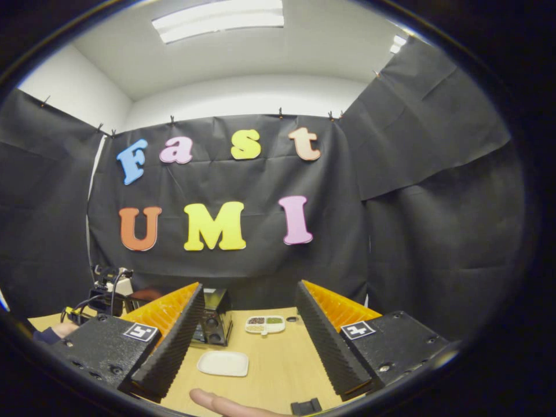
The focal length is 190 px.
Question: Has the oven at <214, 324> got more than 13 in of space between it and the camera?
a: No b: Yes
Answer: b

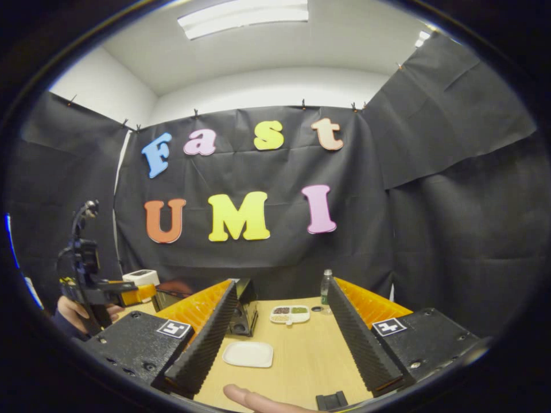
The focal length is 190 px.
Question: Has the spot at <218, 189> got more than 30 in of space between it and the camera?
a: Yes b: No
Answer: a

